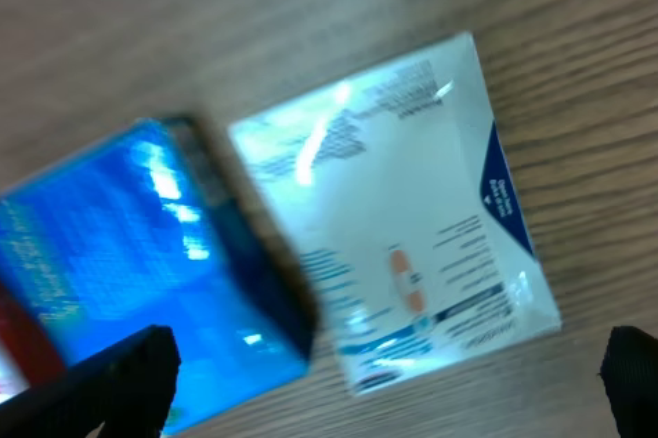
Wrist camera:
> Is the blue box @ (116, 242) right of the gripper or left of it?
Left.
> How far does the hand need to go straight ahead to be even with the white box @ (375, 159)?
~6.3 cm.
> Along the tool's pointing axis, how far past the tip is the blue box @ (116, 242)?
~6.3 cm.
